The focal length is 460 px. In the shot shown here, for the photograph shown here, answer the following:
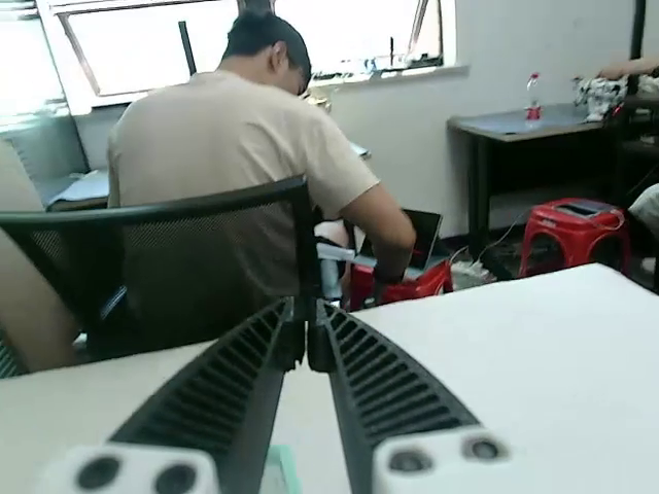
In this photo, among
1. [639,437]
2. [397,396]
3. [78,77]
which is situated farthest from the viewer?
[78,77]

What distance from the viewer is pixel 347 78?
2262mm

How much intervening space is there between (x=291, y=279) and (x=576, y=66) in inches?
93.18

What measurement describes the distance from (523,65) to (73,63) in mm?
2173

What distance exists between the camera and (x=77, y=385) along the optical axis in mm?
567

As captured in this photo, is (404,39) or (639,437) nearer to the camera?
(639,437)

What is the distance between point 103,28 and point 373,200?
6.161 ft

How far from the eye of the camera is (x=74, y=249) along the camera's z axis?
2.342ft

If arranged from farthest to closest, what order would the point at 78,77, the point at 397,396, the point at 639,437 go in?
the point at 78,77 → the point at 639,437 → the point at 397,396

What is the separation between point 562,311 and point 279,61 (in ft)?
2.453

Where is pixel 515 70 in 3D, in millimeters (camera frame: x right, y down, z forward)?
(909, -922, 2429)

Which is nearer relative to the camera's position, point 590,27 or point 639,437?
point 639,437

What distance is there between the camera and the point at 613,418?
451 millimetres

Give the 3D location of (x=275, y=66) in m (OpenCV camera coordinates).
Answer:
(-0.141, -0.390, 1.001)

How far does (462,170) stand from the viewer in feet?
8.274

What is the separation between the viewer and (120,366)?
23.58 inches

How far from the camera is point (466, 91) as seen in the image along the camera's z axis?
2404 mm

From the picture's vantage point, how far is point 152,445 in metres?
0.079

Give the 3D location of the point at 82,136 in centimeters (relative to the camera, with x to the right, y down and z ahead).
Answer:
(-117.5, -50.6, 212.4)

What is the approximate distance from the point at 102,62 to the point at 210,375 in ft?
7.998

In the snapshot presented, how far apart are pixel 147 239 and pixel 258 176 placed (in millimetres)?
211

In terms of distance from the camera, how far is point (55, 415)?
1.692 feet

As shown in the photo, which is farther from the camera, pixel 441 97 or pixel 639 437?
pixel 441 97
